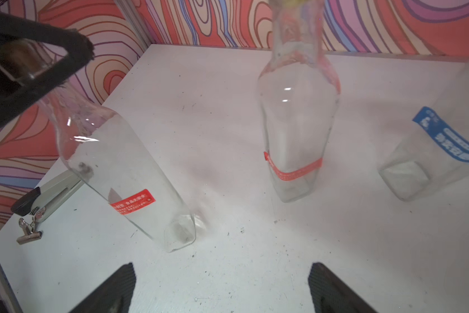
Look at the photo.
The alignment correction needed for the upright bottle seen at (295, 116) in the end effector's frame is 5.6 centimeters right and 5.5 centimeters up.
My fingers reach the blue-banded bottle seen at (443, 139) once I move 19.3 centimeters right, 3.4 centimeters up and 9.7 centimeters forward.
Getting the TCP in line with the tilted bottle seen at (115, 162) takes 10.3 centimeters left and 1.3 centimeters up.
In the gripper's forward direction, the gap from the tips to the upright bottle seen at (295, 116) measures 8.8 centimeters.
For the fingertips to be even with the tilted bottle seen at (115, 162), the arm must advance 9.7 centimeters.
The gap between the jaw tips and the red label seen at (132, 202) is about 14.8 centimeters.
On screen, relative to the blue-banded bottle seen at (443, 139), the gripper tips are lower.
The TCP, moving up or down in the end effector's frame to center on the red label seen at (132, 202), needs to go 3.5 centimeters down.
